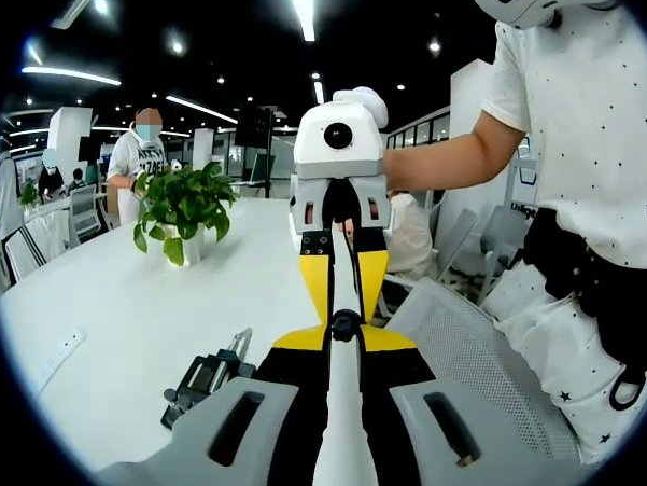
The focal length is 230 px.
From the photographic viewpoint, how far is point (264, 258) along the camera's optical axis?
0.725 metres

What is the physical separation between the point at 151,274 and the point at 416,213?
1.078m

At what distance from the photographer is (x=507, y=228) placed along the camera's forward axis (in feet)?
4.290

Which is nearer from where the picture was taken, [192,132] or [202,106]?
[202,106]

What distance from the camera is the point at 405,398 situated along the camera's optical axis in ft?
0.177

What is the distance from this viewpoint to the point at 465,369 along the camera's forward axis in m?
0.213

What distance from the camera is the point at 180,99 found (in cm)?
364.6

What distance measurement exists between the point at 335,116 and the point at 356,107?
2.2 cm

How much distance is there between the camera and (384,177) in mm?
196

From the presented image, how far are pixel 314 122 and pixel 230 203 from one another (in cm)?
54.1

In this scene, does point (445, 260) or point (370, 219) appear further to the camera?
point (445, 260)

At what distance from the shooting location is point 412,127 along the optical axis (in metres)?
4.710

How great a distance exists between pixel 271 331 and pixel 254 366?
11.4 centimetres

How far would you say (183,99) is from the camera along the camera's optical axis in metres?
3.709

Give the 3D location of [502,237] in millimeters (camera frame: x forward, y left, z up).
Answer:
(1345, -1355, 20)

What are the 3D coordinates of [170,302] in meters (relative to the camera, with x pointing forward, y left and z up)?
(0.434, 0.360, -0.143)

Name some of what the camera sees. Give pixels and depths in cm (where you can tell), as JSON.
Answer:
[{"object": "grey mesh chair", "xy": [460, 334]}, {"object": "stopper", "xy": [342, 324], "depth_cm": 12.0}]

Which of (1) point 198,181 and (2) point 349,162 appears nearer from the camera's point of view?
(2) point 349,162
